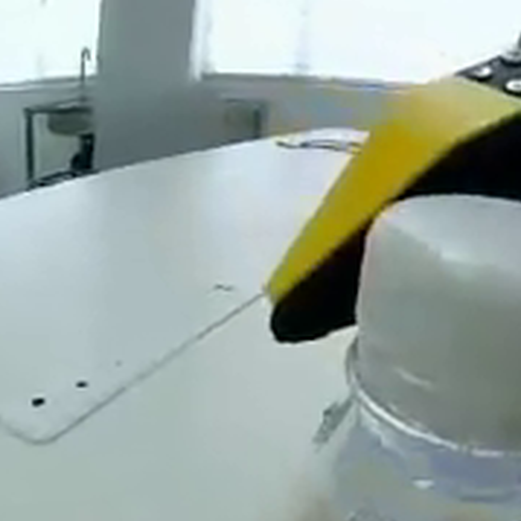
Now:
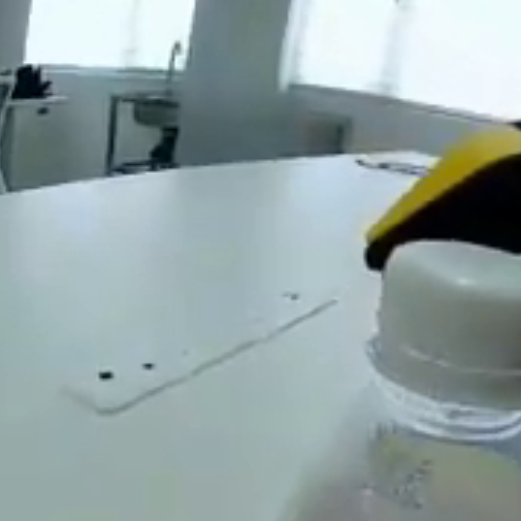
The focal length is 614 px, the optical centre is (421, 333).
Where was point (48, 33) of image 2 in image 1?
out of view
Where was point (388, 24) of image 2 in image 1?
[297, 4]
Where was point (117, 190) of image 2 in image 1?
[40, 203]
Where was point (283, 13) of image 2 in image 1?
[189, 4]
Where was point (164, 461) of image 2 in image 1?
[112, 486]
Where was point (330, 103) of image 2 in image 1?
[244, 89]
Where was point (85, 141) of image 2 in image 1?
[4, 159]
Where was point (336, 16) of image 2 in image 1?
[242, 1]
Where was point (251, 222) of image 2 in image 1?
[176, 218]
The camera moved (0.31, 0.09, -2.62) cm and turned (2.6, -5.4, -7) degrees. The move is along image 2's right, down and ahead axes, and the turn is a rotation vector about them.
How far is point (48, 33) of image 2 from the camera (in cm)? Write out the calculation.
Same point in image 1: out of view, so can't triangulate
Estimated depth ≈ 330.2 cm
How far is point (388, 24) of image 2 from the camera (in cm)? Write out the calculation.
Same point in image 1: (297, 4)
Lens distortion: too large to triangulate
Estimated depth ≈ 259.3 cm
